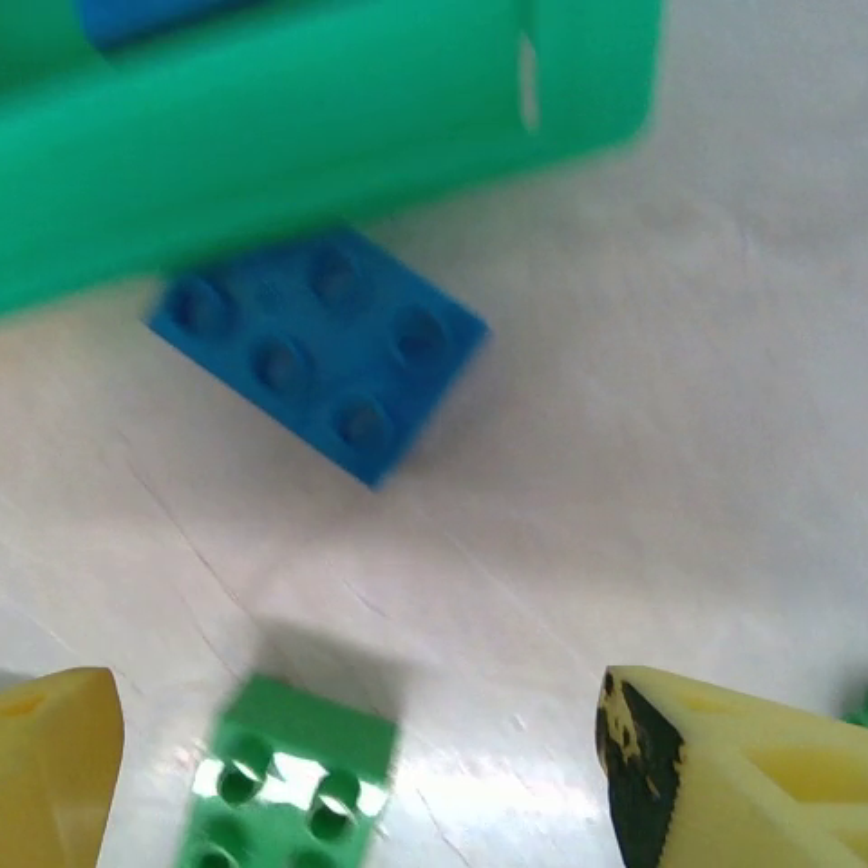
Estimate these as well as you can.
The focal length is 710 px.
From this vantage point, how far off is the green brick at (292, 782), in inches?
4.7

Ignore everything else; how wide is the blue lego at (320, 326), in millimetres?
41

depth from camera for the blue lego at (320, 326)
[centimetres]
11.2

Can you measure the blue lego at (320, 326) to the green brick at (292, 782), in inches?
3.0

